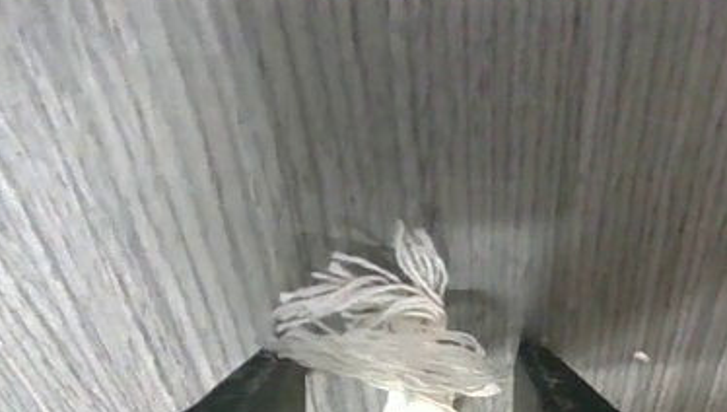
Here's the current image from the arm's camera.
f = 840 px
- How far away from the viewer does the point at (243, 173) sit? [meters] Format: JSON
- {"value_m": 0.121}
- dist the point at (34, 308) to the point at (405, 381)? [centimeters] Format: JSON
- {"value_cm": 6.4}
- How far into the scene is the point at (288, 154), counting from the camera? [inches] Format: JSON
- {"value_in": 4.6}
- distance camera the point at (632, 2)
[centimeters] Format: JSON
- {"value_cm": 9.9}
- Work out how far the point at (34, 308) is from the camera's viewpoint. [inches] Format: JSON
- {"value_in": 5.6}
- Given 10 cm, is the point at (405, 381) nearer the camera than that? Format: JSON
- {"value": false}
